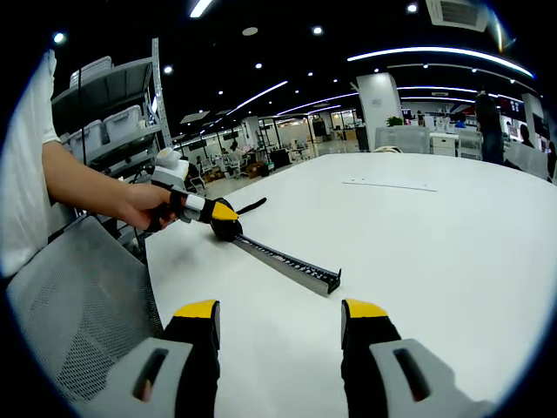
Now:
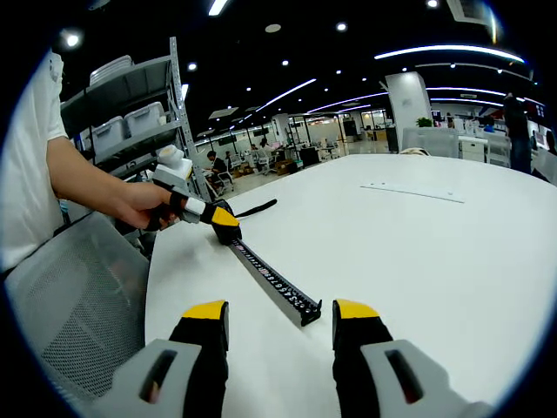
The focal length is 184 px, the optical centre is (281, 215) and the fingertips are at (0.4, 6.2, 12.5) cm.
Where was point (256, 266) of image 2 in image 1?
[268, 255]
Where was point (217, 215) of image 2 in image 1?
[217, 210]
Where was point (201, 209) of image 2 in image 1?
[201, 205]
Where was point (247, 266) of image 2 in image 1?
[258, 255]
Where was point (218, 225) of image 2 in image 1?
[219, 220]
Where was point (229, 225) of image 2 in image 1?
[230, 219]
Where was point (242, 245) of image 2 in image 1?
[246, 239]
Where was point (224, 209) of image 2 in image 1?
[223, 204]
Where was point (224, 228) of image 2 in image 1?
[226, 223]
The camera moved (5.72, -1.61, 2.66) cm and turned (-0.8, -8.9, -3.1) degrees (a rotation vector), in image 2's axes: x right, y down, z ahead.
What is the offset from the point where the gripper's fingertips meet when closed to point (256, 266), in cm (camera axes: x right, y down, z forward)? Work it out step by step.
In image 1: (268, 255)
Lens distortion: small
Corrected for the turn = (268, 255) rotated by (0.8, 8.9, 3.1) degrees = (295, 252)
Disparity in x = 295 - 256 = 39 px
Pixels from centre = 295 - 281 = 14 px
Depth = (focal length * move right - pixels from centre * move ahead) / disparity = (184 * 5.72 - 14 * 2.66) / 39 = (1052.48 - 37.24) / 39 = 1015.24 / 39 = 26.0 cm
Right of the camera ≈ -3.7 cm
Down from the camera ≈ 7.5 cm
Offset = (right, down, depth) - fingertips = (-3.7, 7.5, 26.0) - (0.4, 6.2, 12.5) = (-4.1, 1.3, 13.5) cm
Between the fingers? no
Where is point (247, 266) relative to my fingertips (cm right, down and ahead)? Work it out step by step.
In image 1: (258, 255)
Lens distortion: small
Corrected for the turn = (258, 255) rotated by (0.8, 8.9, 3.1) degrees = (285, 251)
Disparity in x = 285 - 247 = 38 px
Pixels from centre = 285 - 281 = 4 px
Depth = (focal length * move right - pixels from centre * move ahead) / disparity = (184 * 5.72 - 4 * 2.66) / 38 = (1052.48 - 10.64) / 38 = 1041.84 / 38 = 27.4 cm
Right of the camera ≈ -5.3 cm
Down from the camera ≈ 7.9 cm
Offset = (right, down, depth) - fingertips = (-5.3, 7.9, 27.4) - (0.4, 6.2, 12.5) = (-5.7, 1.7, 14.9) cm
Between the fingers? no
